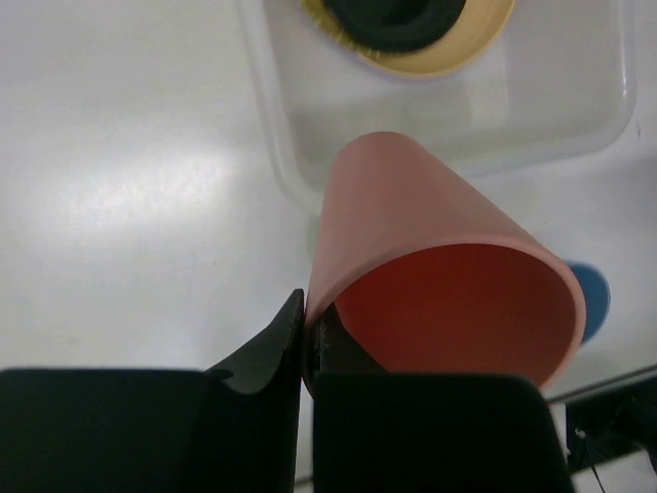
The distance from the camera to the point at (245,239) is 42.1 cm.
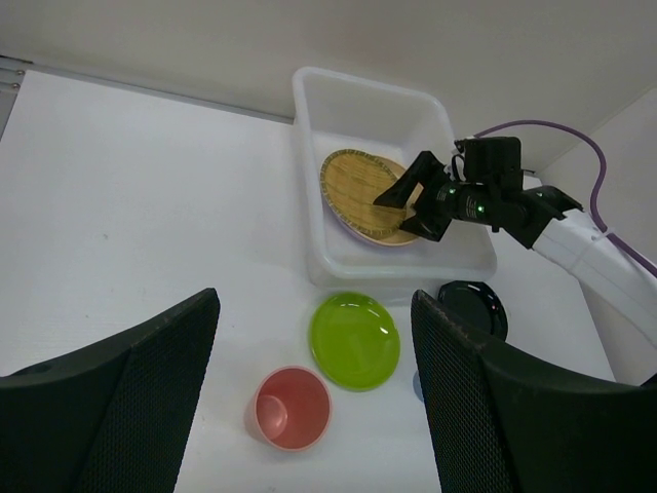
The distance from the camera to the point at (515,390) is 6.5 cm.
